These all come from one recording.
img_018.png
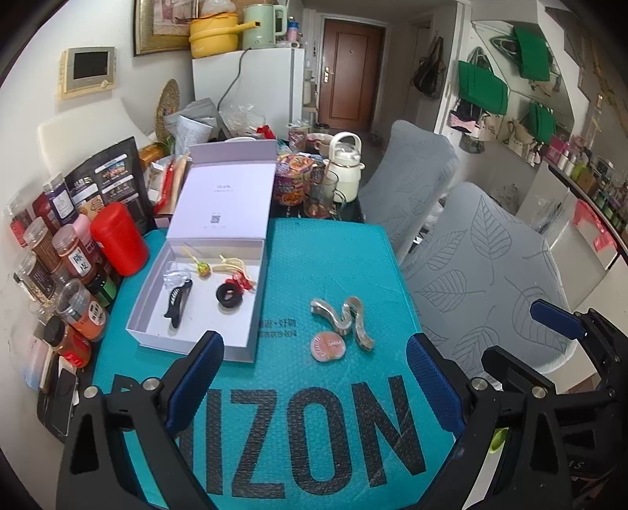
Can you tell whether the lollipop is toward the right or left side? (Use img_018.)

Left.

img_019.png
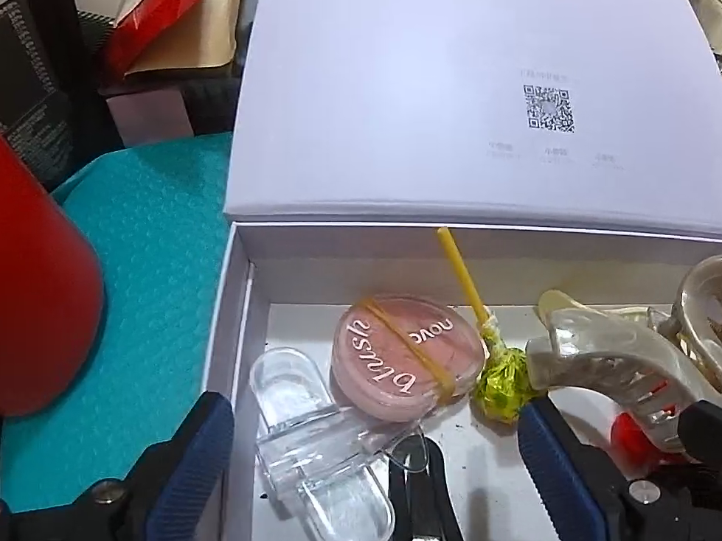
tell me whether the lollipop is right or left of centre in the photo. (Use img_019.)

Right.

